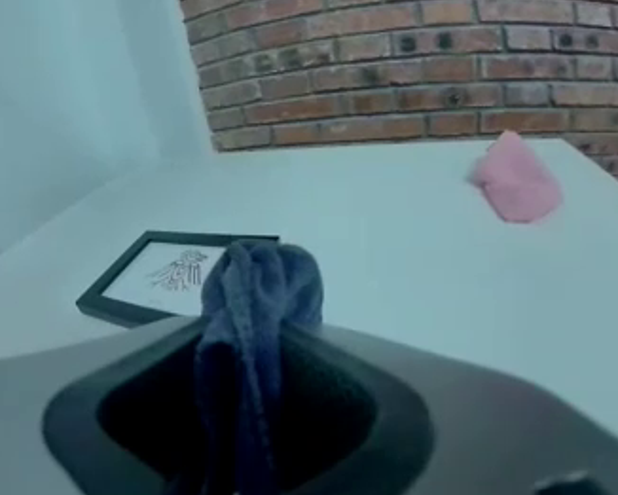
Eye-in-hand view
1. At what distance from the camera does the surface at (146, 95) appear?
18.2 inches
2. I want to know how far the surface at (146, 95) is from the surface at (330, 167).
16.3 inches
3. Do you think the surface at (467, 6) or the surface at (50, 105) is closer to the camera?
The surface at (50, 105)
4. what's the real distance the surface at (50, 105) to the surface at (184, 164)
12.5 inches
5. distance camera the surface at (279, 306)
4.3 inches
6. the depth at the surface at (330, 167)?
15.4 inches
7. Guess how far the surface at (184, 164) is from the lens.
18.7 inches
8. Say how far the surface at (308, 33) is from the surface at (279, 306).
24.3 inches
